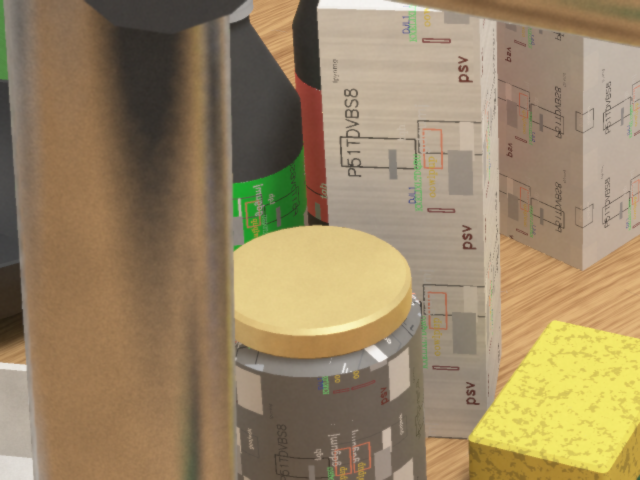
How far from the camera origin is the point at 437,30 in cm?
117.0

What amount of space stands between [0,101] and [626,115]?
1.097ft

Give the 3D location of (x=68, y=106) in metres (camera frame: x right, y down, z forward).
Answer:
(-0.071, -0.038, 0.786)

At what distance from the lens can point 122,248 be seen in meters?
0.81

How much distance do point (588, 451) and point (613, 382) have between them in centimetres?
5.3

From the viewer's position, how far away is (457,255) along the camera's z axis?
4.033 feet

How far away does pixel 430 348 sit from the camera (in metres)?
1.26

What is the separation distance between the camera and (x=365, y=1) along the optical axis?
3.852 ft

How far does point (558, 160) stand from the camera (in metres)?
1.38

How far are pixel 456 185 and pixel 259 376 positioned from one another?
0.14m

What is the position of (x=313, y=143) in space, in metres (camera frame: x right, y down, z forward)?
(-0.003, -0.047, 1.355)

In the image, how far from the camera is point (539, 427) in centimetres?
122.2

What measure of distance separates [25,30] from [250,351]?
1.227ft

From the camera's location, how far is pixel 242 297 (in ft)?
3.75

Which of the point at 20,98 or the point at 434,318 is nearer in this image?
the point at 20,98

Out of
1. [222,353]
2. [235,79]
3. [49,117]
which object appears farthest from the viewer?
[235,79]

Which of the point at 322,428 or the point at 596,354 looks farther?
the point at 596,354
